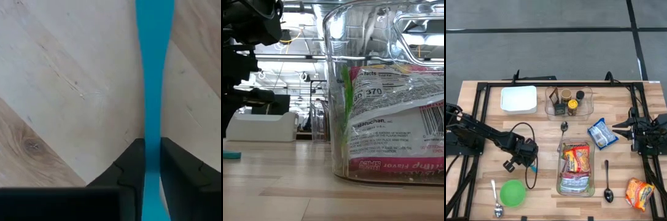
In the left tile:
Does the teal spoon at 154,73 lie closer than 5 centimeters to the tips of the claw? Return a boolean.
True

